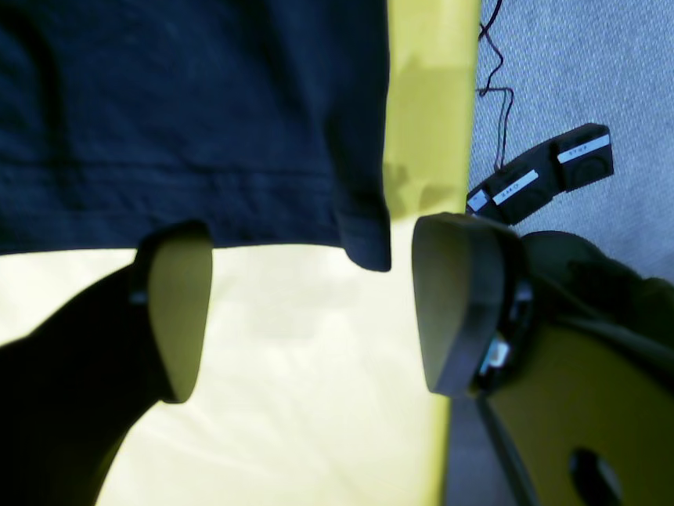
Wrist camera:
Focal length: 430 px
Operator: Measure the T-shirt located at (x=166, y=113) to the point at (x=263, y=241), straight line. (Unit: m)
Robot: Roughly 0.065 m.
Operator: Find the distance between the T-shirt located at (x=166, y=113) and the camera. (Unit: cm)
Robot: Roughly 16.7 cm.
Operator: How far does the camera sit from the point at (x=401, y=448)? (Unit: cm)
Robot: Roughly 24.1 cm.
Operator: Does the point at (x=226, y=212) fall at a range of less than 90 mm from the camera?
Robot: Nope.
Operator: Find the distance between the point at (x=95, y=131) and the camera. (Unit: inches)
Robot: Roughly 6.7 in.
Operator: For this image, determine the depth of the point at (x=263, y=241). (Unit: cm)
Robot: Roughly 18.8 cm.
